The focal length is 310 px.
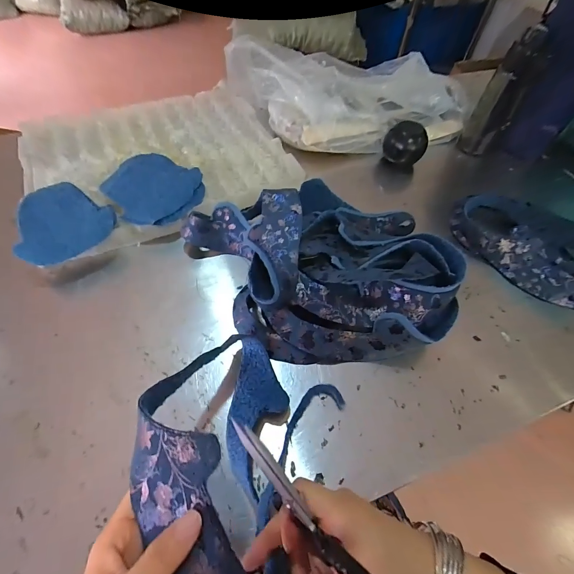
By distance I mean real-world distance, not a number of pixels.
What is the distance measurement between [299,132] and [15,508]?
26.28 inches

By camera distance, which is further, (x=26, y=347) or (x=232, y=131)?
(x=232, y=131)

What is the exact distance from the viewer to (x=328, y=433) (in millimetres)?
634

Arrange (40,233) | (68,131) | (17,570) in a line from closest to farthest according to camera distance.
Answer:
(17,570), (40,233), (68,131)

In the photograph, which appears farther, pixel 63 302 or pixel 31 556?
pixel 63 302

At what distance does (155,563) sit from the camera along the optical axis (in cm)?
16.8

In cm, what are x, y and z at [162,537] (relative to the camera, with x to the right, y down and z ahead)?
(-7.1, 14.3, 17.6)

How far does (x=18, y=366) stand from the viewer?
14.78 inches

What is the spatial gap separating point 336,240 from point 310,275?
0.08 meters

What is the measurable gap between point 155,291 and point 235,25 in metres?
2.64

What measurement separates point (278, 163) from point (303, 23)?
2194 millimetres

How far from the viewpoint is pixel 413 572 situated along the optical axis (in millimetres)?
218

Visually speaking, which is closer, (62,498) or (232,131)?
(62,498)

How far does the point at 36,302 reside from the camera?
431mm

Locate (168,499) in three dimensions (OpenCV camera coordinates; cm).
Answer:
(-7.6, 13.6, 19.9)

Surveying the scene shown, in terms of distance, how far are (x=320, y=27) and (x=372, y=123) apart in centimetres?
205.1

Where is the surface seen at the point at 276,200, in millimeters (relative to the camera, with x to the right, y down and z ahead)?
(-14, -119, 425)

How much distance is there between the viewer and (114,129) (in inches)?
24.75

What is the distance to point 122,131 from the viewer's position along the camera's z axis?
63.0 centimetres

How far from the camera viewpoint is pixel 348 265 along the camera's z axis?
1.351ft

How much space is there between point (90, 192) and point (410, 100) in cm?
67.9

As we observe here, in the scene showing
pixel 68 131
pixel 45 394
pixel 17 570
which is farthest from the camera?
pixel 68 131

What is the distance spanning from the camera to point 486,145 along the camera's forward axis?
0.68 meters
